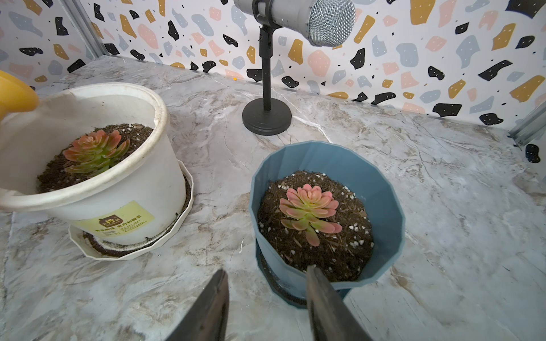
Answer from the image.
What depth would a depth sensor at the camera report for the succulent at pixel <308, 211>? I need it in mm.
197 mm
What lateral correction lines the TCP up with the similar rosette at pixel <95, 150>? I need it in mm.
Left by 197 mm
distance gripper fingertips→the blue-grey pot at pixel <384, 207>? I need it in mm.
148 mm
I need to line up with the succulent at pixel <308, 211>. How far sideways? I need it in mm.
Right by 40 mm
how far in front of the tool tip is the similar rosette at pixel <95, 150>, along the approach
I need it in mm.
137 mm
